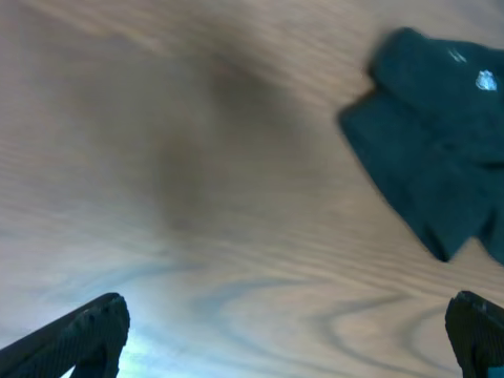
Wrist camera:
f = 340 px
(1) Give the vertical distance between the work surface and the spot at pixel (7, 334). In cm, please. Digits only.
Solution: 0.0
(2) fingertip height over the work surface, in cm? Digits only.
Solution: 22.0
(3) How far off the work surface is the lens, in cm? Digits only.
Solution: 31.4
